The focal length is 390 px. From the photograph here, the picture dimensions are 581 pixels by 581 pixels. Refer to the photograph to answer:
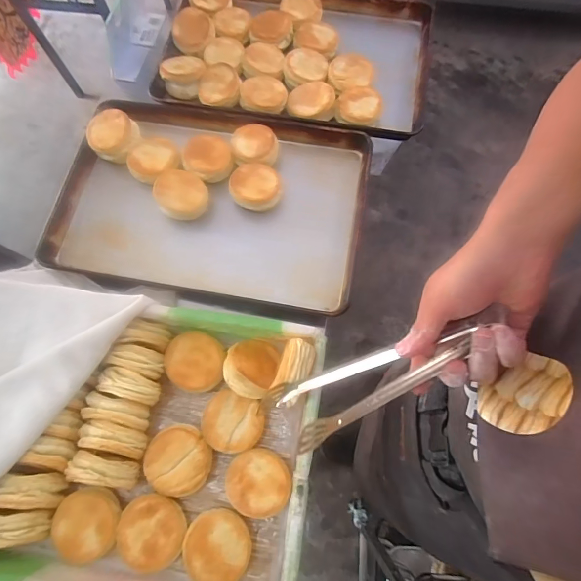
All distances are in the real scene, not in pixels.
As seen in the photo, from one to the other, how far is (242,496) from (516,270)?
508 millimetres

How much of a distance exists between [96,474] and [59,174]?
1641 mm

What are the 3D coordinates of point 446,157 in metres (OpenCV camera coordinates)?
(0.731, -0.624, 1.813)

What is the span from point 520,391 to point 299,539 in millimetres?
357

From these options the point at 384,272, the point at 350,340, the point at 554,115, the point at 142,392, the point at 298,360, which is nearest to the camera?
the point at 554,115

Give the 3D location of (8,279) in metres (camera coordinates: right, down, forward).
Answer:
(-0.468, -0.018, 0.643)

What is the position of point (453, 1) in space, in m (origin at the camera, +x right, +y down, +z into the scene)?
(0.804, -1.421, 1.904)

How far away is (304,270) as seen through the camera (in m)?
0.760

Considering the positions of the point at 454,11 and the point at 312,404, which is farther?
the point at 454,11

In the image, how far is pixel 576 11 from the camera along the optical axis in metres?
1.852

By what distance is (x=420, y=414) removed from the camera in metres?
0.476

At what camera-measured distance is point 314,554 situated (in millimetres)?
1322

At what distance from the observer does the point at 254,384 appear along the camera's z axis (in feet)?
1.994

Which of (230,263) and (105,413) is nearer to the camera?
(105,413)

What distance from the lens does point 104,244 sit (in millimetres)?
795

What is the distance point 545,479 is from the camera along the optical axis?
0.854ft

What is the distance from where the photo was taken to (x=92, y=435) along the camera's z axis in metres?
0.576

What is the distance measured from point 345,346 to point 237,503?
93.5 centimetres

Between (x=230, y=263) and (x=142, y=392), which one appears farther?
(x=230, y=263)

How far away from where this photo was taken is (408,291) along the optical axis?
4.928ft

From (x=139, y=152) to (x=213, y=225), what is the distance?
0.219 m

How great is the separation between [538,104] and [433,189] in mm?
717

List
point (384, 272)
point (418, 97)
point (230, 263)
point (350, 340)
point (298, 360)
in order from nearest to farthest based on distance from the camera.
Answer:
point (298, 360) → point (230, 263) → point (418, 97) → point (350, 340) → point (384, 272)
